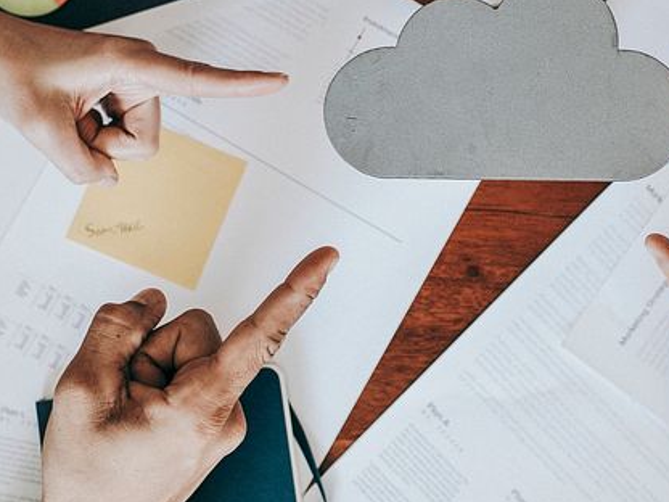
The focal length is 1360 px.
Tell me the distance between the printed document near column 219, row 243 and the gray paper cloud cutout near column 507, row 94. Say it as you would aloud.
seven inches

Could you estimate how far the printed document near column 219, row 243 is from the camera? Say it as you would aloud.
twenty-eight inches

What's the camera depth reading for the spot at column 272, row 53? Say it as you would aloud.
twenty-eight inches

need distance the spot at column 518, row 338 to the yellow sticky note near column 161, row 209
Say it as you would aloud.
eight inches

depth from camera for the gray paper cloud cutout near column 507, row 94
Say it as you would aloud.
twenty-seven inches

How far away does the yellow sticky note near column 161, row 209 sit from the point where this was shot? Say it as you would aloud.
twenty-eight inches

